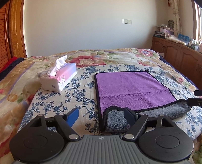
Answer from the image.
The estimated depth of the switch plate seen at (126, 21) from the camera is 1.25 meters.
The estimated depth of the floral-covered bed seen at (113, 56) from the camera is 0.71 meters.
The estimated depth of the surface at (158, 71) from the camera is 0.45 meters.
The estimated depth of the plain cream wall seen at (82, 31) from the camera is 1.28 meters.
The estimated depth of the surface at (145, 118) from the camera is 0.09 meters.
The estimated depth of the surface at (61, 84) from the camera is 0.29 meters.
